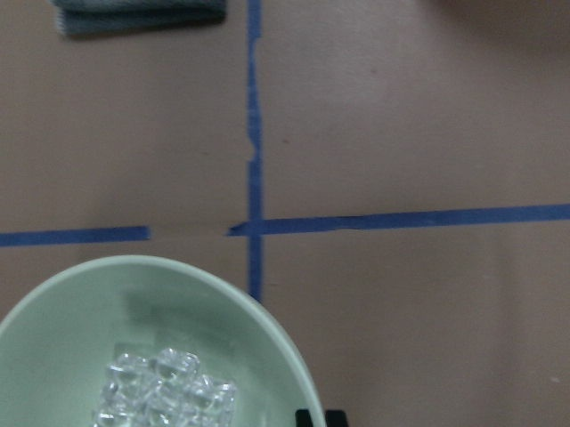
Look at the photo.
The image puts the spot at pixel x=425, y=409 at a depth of 10 inches.
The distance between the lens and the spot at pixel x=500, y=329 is 10 inches.
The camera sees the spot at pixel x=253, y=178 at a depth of 11 inches.
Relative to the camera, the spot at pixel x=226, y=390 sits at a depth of 9 inches.
